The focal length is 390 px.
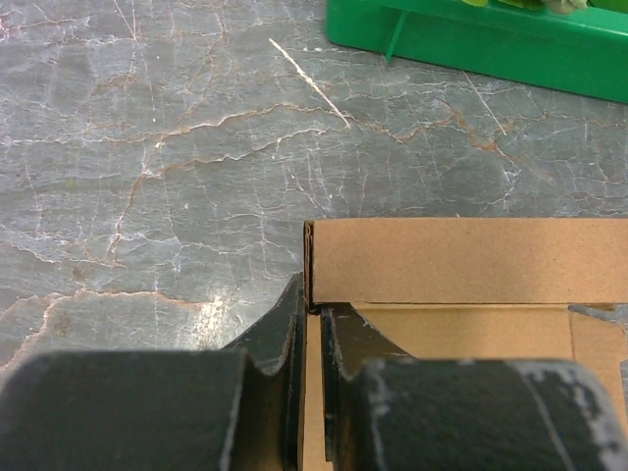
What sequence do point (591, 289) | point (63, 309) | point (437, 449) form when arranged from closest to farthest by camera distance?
point (437, 449)
point (591, 289)
point (63, 309)

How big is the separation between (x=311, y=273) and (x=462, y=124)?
155 mm

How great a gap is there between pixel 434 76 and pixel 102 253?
0.203 m

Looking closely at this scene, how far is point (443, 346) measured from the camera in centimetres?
18.6

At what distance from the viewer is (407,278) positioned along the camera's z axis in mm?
107

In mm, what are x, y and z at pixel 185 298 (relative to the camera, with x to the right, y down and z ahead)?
(-66, 30, 188)

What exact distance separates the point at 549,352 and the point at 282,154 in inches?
6.56

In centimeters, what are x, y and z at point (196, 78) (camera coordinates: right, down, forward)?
(-6.8, -8.7, 21.0)

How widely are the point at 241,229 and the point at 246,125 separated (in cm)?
5.7

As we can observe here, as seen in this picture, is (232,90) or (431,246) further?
(232,90)

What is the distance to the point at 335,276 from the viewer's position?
0.107 meters

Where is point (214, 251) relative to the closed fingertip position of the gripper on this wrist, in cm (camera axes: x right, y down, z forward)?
(-5.1, -1.2, 4.4)

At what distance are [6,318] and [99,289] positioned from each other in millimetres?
44

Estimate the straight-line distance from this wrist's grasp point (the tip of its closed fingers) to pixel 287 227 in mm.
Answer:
56

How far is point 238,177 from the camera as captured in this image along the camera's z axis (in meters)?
0.201

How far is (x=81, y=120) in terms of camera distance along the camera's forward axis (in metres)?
0.201

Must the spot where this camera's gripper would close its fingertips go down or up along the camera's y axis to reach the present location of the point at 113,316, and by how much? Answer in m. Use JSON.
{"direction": "down", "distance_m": 0.019}

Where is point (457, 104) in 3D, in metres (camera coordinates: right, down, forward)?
(0.078, -0.075, 0.218)

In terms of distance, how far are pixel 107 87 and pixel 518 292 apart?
21.9 cm

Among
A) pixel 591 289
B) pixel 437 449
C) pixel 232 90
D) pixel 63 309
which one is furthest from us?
pixel 232 90

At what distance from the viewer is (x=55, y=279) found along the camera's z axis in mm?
185

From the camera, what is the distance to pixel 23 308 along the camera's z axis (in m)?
0.181

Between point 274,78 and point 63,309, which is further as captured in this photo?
point 274,78

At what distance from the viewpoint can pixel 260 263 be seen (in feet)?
0.634

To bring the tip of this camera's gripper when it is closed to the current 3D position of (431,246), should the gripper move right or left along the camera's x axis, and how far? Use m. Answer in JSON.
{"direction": "right", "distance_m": 0.034}

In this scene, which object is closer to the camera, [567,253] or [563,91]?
[567,253]

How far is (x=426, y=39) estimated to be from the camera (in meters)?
0.197
